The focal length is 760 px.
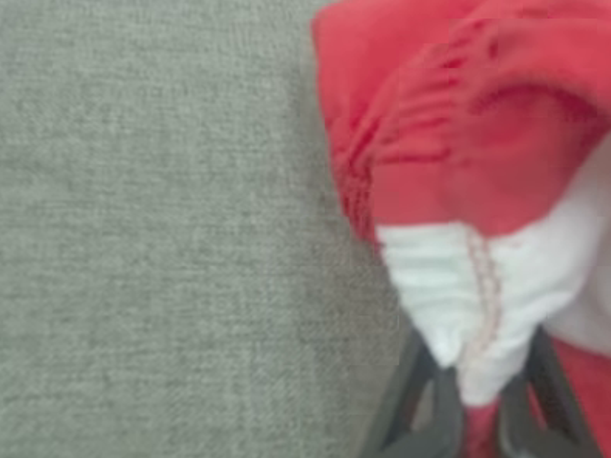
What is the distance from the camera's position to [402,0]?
0.147 meters

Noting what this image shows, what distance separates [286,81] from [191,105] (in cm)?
2.2

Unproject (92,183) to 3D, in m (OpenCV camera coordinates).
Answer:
(-0.038, -0.008, 0.147)

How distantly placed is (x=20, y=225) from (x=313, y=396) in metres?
0.059

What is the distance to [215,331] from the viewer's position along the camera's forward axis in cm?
13.1

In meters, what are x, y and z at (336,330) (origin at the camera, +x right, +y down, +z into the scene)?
(0.006, 0.018, 0.133)

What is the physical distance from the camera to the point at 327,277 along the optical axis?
0.459ft

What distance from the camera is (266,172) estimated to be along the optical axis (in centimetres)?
15.4

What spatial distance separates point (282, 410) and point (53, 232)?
5.1 cm

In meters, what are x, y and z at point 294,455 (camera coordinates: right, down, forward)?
(-0.002, 0.036, 0.119)

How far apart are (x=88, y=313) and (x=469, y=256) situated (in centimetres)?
6.8

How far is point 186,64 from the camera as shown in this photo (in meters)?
0.172

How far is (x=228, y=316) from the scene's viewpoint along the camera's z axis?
133mm

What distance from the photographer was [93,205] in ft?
0.473

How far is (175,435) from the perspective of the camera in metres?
0.119

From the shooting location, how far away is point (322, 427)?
12.2cm

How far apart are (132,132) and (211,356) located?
52 mm
